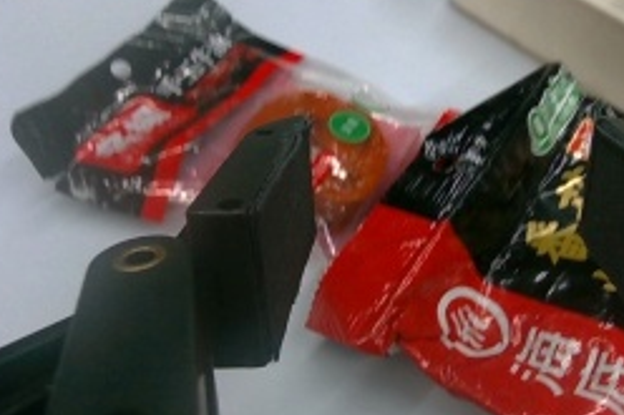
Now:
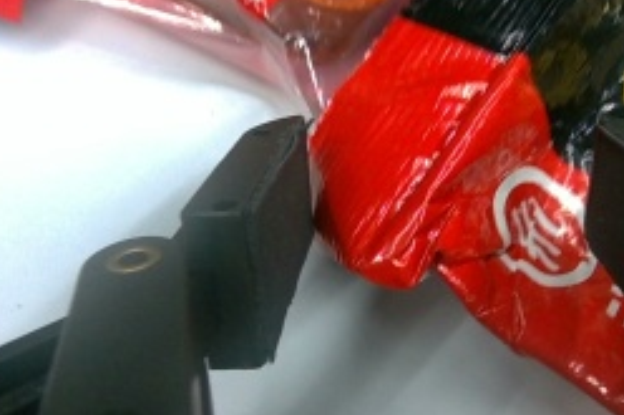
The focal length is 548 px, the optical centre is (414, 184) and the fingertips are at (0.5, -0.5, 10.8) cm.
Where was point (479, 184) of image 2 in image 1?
[426, 295]
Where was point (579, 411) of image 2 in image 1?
out of view
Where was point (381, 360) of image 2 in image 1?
out of view
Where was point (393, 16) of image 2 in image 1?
[375, 203]
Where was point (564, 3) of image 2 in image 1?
[474, 188]
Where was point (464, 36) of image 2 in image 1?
[415, 211]
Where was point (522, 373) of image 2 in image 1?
out of view
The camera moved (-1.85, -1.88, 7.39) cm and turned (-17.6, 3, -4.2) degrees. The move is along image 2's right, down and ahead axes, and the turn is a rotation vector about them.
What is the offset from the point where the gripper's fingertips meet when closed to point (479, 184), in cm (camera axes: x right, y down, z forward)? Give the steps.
Match in image 1: (426, 295)
Lens distortion: small
Without the rotation = (426, 295) rotated by (17.6, -3, 4.2) degrees = (395, 125)
Parallax in x = 395 - 479 = -84 px
Pixels from centre = 395 - 414 = -19 px
Depth = (focal length * move right - pixels from centre * move ahead) / parallax = (548 * (-1.85) - (-19) * 7.39) / (-84) = (-1013.8 - (-140.41)) / (-84) = -873.39 / (-84) = 10.4 cm
Right of the camera = (x - centre x) * depth / focal length = (479 - 414) * 10.4 / 548 = 1.2 cm
Down from the camera = (y - centre y) * depth / focal length = (184 - 184) * 10.4 / 548 = 0.0 cm
From the fingertips = (right, down, depth) - fingertips = (1.2, 0.0, 10.4) - (0.5, -0.5, 10.8) = (0.7, 0.5, -0.4) cm
Between the fingers? yes
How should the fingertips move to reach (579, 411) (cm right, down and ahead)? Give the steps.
Match in image 1: out of view, so can't triangulate
Depth ≈ 11.8 cm
Right of the camera = (x - centre x) * depth / focal length = (579 - 414) * 11.8 / 548 = 3.6 cm
Down from the camera = (y - centre y) * depth / focal length = (411 - 184) * 11.8 / 548 = 4.9 cm
From the fingertips = (right, down, depth) - fingertips = (3.6, 4.9, 11.8) - (0.5, -0.5, 10.8) = (3.1, 5.4, 1.0) cm
Between the fingers? no
